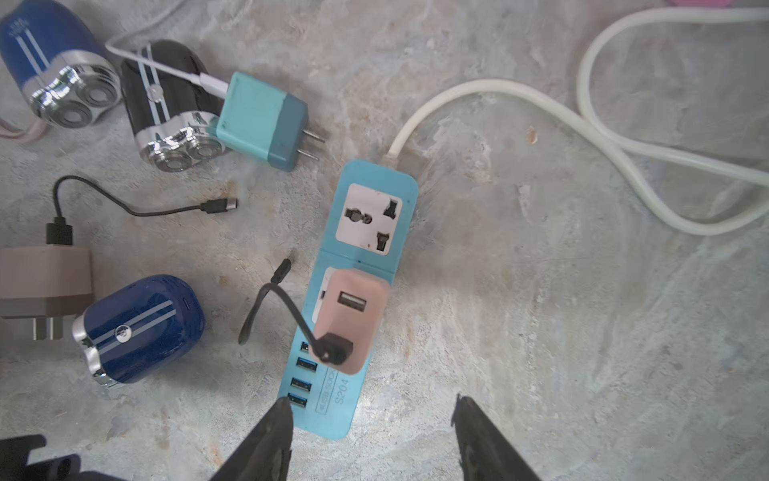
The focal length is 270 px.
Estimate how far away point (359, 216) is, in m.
0.166
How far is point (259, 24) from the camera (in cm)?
20.0
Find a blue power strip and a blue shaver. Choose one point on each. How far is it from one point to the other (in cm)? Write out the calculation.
Blue power strip: at (321, 391), depth ≈ 16.7 cm
Blue shaver: at (137, 329), depth ≈ 17.1 cm
Difference across the image ≈ 12.3 cm
Depth difference = 17.1 − 16.7 = 0.4 cm
Straight-line distance = √(difference across the image² + depth difference²) = √(12.3² + 0.4²) = 12.3 cm
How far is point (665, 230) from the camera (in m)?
0.188
